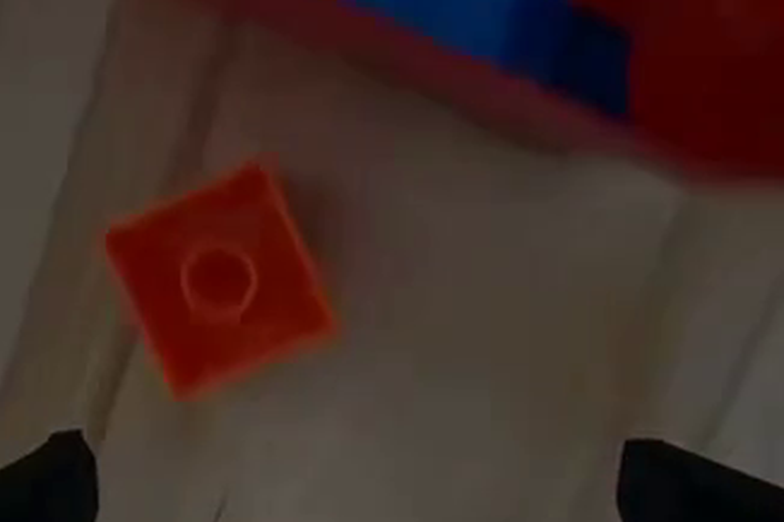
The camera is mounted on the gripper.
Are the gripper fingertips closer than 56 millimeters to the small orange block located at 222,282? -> Yep
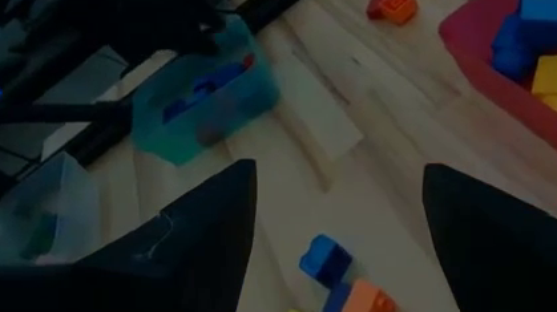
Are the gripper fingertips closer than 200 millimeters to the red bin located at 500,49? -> Nope
